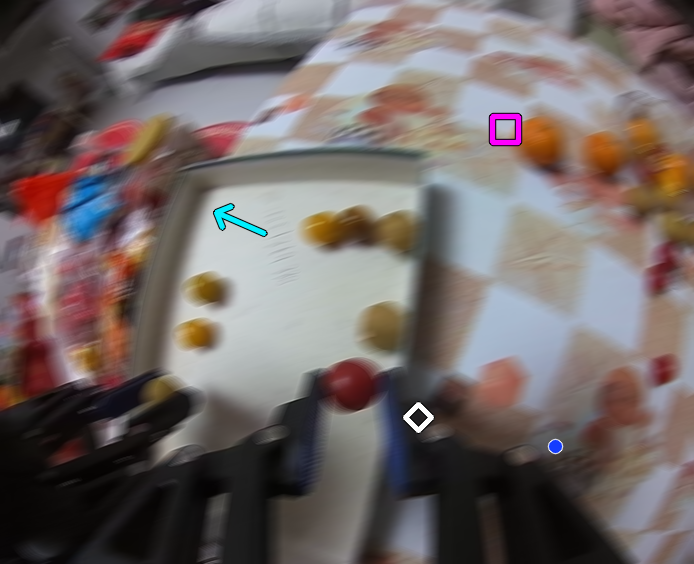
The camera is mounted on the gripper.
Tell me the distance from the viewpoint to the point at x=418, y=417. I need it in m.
Depth: 0.088 m.
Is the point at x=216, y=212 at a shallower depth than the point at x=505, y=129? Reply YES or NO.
NO
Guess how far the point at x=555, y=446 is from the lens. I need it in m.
It's about 0.127 m away.
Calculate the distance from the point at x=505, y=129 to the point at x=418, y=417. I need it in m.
Around 0.231 m, point to point.
